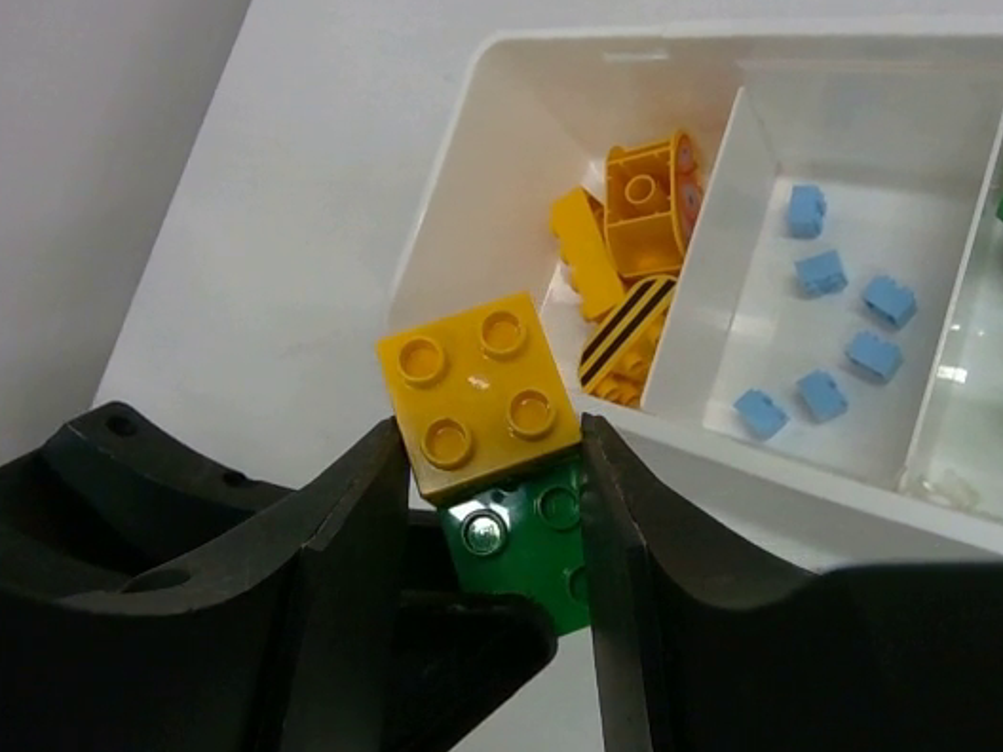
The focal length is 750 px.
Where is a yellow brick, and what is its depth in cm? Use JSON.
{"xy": [483, 407], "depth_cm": 13.7}
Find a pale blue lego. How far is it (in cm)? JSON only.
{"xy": [891, 302], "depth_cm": 27.2}
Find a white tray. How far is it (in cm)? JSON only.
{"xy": [912, 124], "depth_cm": 25.9}
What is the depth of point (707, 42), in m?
0.259
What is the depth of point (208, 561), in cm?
8.1
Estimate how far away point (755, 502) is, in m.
0.302
